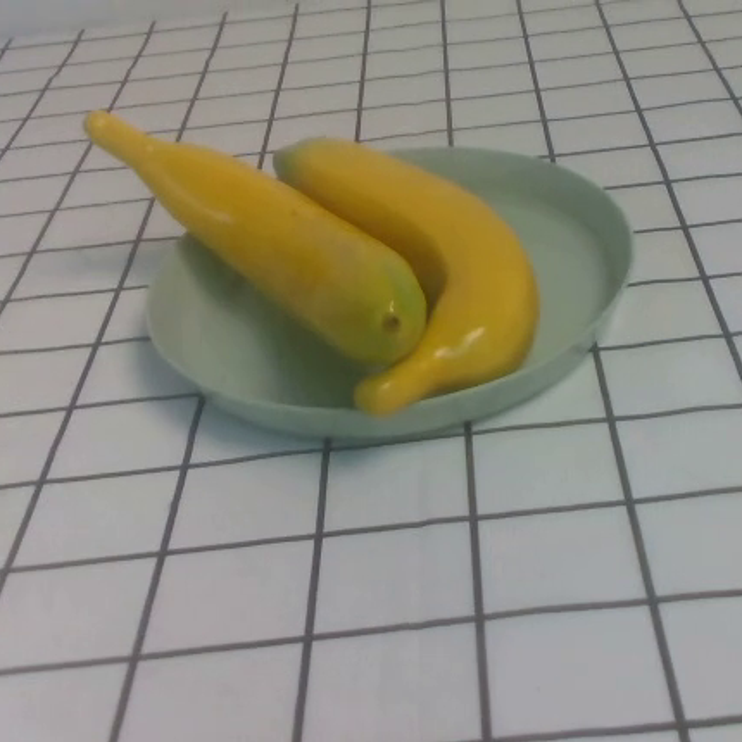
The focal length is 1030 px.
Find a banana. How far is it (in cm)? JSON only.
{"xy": [339, 280], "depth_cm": 32.5}
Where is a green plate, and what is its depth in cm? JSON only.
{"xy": [261, 366], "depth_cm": 36.5}
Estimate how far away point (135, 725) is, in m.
0.26
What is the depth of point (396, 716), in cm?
25.7
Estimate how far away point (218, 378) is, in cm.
36.1
